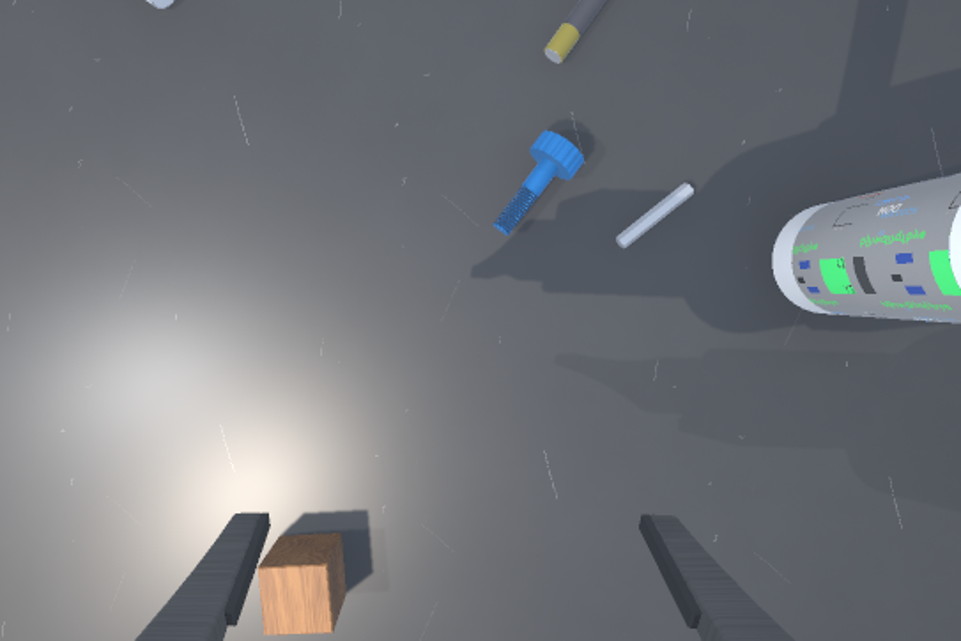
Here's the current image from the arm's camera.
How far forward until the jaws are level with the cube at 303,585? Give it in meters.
0.071

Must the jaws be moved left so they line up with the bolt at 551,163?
no

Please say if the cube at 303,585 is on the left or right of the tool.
left

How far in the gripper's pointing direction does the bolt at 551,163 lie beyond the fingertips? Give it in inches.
5.8

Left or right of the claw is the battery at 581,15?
right

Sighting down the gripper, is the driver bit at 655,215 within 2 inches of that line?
no

